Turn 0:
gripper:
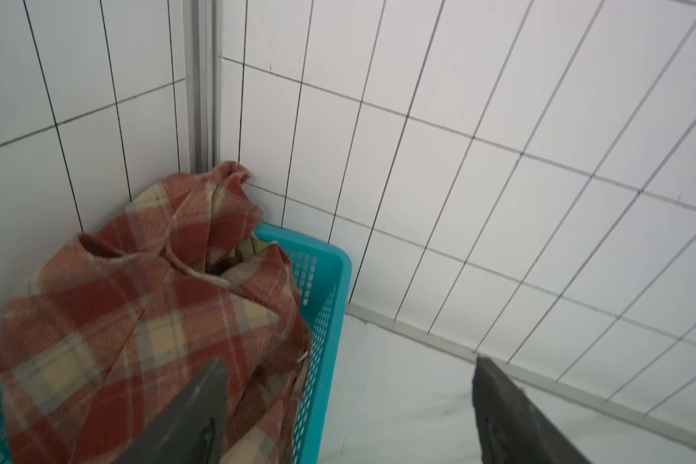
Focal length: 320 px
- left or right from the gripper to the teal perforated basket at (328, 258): left
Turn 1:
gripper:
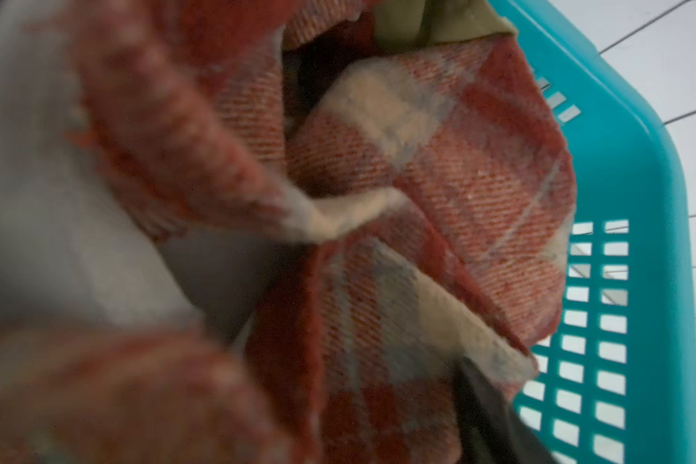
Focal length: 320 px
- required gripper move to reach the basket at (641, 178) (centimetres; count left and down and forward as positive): (-14.1, -2.4, 7.3)
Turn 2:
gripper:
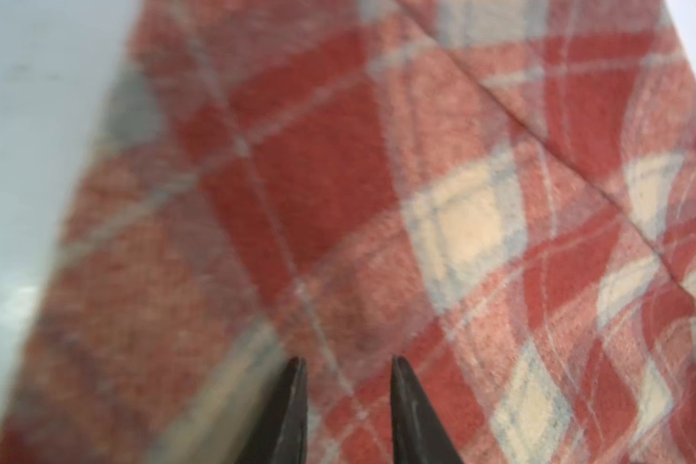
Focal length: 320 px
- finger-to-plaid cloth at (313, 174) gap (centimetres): 5.5
